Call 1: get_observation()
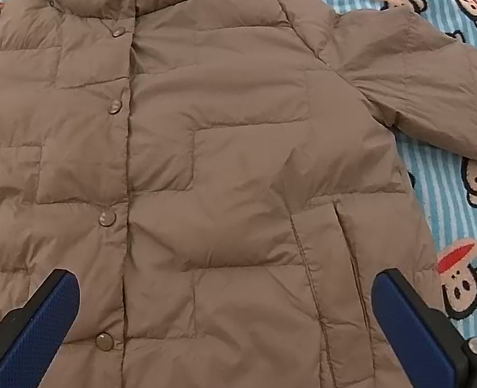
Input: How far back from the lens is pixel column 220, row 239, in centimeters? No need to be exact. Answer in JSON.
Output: {"value_cm": 26}
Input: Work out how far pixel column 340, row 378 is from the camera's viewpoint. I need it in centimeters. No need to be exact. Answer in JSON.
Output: {"value_cm": 23}
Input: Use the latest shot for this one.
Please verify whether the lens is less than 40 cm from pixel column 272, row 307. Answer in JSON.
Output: {"value": true}
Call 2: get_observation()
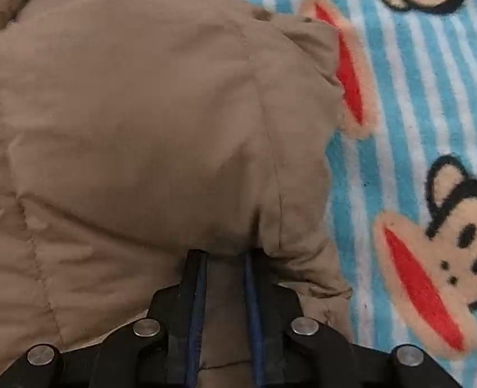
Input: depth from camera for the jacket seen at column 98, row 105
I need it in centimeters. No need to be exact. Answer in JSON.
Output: {"value_cm": 11}
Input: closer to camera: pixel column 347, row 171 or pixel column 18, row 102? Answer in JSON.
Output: {"value": "pixel column 18, row 102"}
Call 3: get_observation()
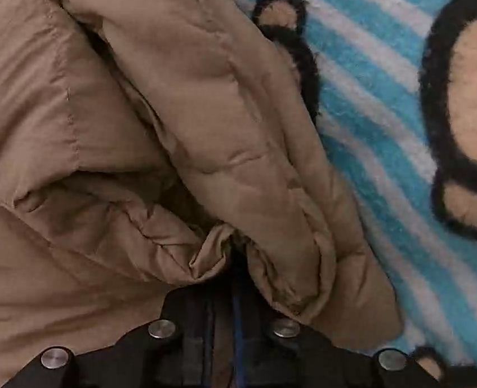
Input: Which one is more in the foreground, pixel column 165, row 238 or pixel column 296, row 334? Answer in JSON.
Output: {"value": "pixel column 296, row 334"}
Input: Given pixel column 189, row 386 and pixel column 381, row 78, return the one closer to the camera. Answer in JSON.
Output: {"value": "pixel column 189, row 386"}
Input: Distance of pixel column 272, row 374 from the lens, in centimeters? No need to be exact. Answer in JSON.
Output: {"value_cm": 7}
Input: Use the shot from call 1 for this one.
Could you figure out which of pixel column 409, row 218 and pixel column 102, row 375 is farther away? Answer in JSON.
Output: {"value": "pixel column 409, row 218"}
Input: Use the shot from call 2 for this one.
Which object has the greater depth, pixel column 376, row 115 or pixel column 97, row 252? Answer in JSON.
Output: {"value": "pixel column 376, row 115"}
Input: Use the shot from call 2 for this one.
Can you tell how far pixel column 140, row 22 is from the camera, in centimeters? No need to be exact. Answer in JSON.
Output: {"value_cm": 11}
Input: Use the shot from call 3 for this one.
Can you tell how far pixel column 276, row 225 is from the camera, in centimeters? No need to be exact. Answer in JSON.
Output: {"value_cm": 9}
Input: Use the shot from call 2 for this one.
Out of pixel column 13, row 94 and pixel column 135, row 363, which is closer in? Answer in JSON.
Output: {"value": "pixel column 135, row 363"}
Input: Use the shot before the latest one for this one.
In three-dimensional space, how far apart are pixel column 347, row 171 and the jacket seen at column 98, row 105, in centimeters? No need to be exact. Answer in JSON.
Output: {"value_cm": 10}
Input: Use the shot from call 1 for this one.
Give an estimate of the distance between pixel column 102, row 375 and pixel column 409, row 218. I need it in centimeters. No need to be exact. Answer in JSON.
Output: {"value_cm": 28}
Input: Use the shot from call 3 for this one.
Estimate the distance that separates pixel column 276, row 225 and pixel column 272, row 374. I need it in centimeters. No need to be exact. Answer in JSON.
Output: {"value_cm": 4}
